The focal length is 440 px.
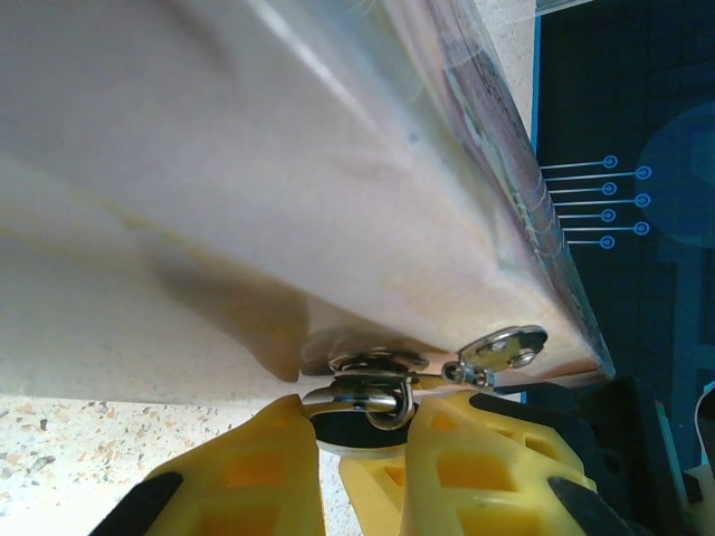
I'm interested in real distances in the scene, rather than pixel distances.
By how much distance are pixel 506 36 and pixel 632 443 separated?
0.482 m

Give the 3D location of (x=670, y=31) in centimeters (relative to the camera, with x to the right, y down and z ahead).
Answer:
(40.6, -30.5, 55.8)

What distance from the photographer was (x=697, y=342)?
0.530 m

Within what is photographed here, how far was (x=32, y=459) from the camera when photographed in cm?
13.2

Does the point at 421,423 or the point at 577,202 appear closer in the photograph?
the point at 421,423

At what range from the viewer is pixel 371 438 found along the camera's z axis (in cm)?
9.1

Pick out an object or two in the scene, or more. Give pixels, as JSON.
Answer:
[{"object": "small metal hasp plate", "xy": [503, 348]}]

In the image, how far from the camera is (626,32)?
0.587m

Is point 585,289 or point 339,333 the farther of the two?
point 585,289

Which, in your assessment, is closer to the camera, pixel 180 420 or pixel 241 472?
pixel 241 472

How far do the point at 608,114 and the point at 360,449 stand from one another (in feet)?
2.172

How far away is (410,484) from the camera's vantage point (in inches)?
2.43

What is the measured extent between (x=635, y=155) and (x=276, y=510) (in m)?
0.670

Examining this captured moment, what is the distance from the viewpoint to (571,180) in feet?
2.035

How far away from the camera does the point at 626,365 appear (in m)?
0.572

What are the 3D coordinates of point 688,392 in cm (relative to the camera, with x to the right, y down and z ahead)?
(41.1, 15.5, 53.3)

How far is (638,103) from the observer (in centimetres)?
57.6

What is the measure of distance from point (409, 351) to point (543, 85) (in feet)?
2.256
